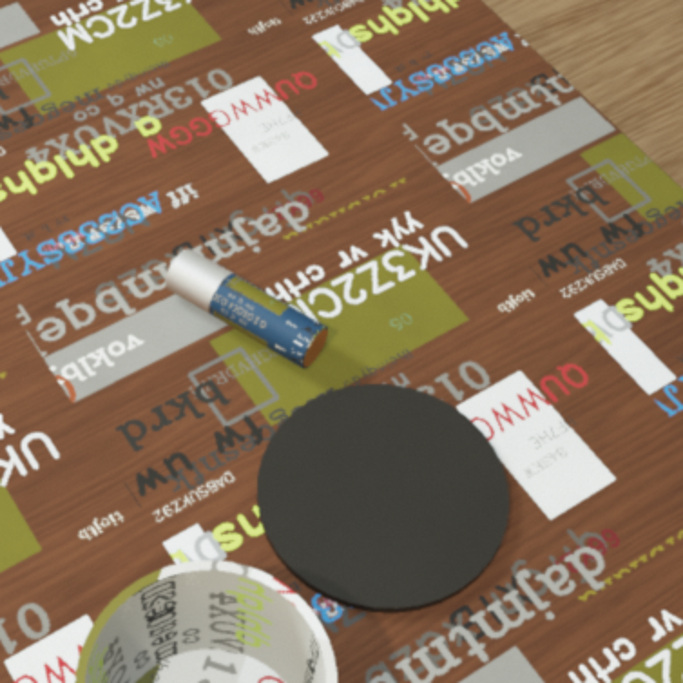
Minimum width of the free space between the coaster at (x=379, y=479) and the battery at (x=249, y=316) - 1.3 cm
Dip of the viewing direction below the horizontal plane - 55°
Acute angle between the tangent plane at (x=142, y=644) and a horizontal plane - 87°
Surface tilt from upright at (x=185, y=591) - 2°
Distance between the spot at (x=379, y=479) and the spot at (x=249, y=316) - 8.0 cm
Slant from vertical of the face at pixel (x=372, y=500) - 90°
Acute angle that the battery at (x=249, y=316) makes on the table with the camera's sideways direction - 33°
